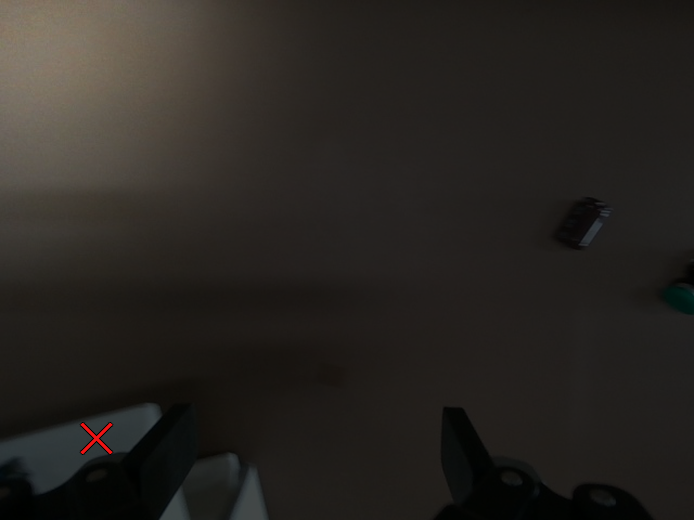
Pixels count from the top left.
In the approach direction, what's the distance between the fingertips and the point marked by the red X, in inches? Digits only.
5.4

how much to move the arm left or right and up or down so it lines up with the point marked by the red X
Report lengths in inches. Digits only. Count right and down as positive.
[-6.9, 3.5]

